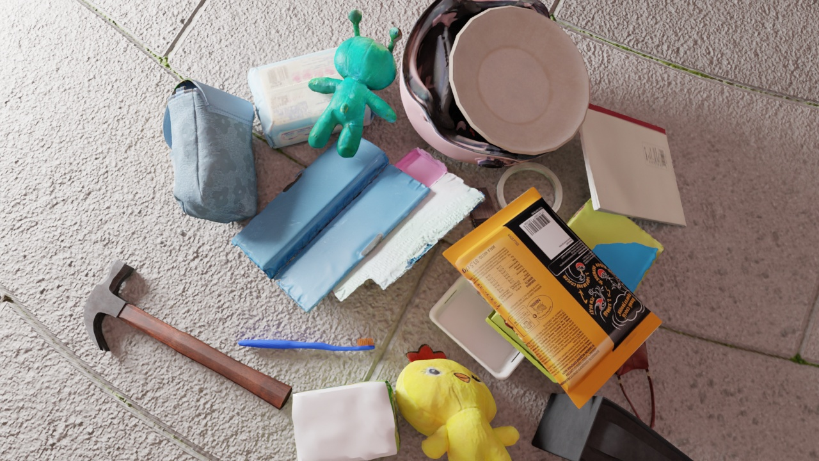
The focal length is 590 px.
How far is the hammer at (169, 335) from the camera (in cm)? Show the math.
Edges: (106, 277), (280, 408)
True span parallel to the image plane ≈ 28.9 cm
Span in the image = sqrt((280 - 106)^2 + (408 - 277)^2) = 218 px
Distance = focal length * true span / span in the image = 590 * 28.9 / 218 = 78.2 cm
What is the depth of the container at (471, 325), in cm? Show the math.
Edges: (443, 295), (519, 364)
True span parallel to the image plane ≈ 13.6 cm
Span in the image = sqrt((519 - 443)^2 + (364 - 295)^2) = 103 px
Distance = focal length * true span / span in the image = 590 * 13.6 / 103 = 77.9 cm
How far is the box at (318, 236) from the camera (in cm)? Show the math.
Edges: (387, 157), (268, 277)
True span parallel to the image plane ≈ 22.6 cm
Span in the image = sqrt((387 - 268)^2 + (277 - 157)^2) = 169 px
Distance = focal length * true span / span in the image = 590 * 22.6 / 169 = 78.9 cm
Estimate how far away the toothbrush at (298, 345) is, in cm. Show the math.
Edges: (238, 345), (374, 343)
True span parallel to the image plane ≈ 18.2 cm
Span in the image = sqrt((374 - 238)^2 + (345 - 343)^2) = 136 px
Distance = focal length * true span / span in the image = 590 * 18.2 / 136 = 79.0 cm
